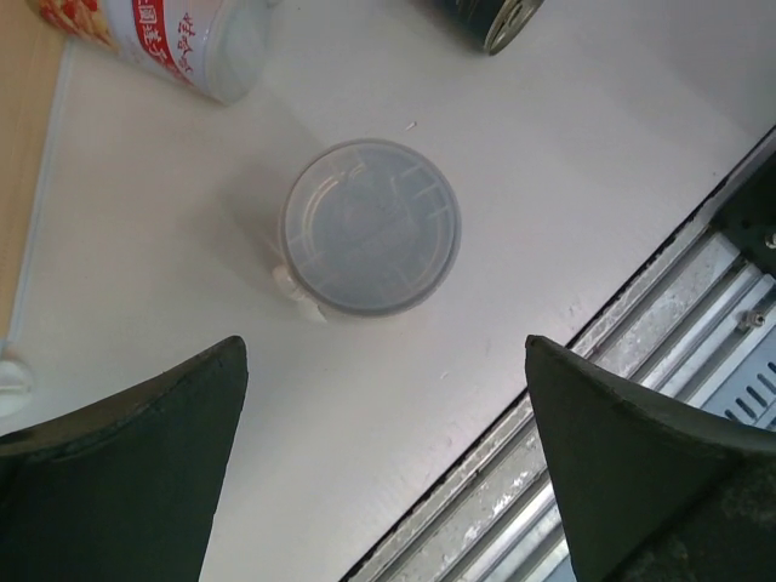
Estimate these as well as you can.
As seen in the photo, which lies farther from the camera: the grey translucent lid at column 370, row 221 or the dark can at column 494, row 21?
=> dark can
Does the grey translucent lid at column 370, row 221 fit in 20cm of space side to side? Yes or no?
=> Yes
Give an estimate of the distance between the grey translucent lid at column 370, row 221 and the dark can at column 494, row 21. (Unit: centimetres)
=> 18.5
